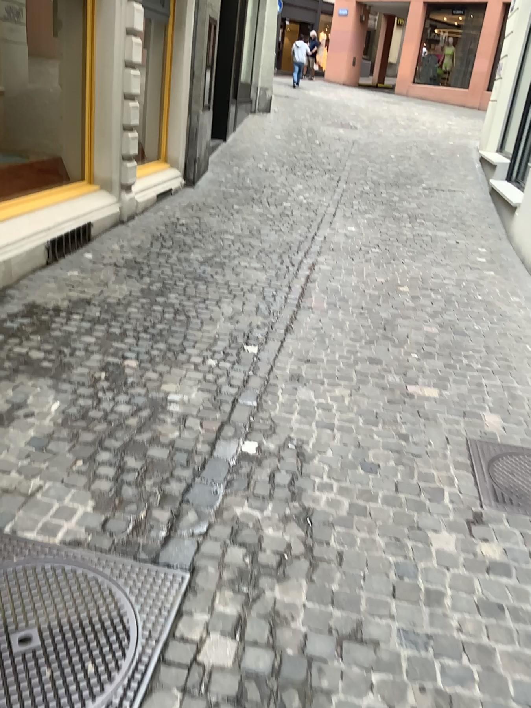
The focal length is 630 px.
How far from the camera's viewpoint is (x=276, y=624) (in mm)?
2013

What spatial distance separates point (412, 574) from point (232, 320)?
8.13ft

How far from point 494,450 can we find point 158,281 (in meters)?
2.79

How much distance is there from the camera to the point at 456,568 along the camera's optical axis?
2333 millimetres

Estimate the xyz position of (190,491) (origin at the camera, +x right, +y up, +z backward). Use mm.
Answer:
(-310, -570, -2613)

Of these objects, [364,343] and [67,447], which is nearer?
[67,447]

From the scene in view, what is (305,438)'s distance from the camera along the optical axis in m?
3.08

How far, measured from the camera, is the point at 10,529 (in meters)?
2.28

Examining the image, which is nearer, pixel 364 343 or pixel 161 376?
pixel 161 376

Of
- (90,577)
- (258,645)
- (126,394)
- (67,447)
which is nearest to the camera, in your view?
(258,645)

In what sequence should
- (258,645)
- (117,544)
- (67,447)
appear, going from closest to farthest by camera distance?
(258,645), (117,544), (67,447)

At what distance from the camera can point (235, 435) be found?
305cm

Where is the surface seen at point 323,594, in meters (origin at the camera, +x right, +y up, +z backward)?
(0.20, -0.82, -2.14)

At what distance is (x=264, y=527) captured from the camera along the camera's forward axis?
96.1 inches

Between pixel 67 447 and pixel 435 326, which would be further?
pixel 435 326

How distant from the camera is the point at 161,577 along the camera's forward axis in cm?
215

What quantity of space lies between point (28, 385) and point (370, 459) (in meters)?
1.80

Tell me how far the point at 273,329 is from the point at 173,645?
105 inches

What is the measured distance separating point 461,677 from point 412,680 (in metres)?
0.16

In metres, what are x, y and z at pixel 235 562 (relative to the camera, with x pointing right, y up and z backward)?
(-0.11, -0.74, -2.25)

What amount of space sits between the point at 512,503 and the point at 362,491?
0.67 metres

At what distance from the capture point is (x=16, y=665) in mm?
1796

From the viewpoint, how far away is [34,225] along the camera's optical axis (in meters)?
4.89
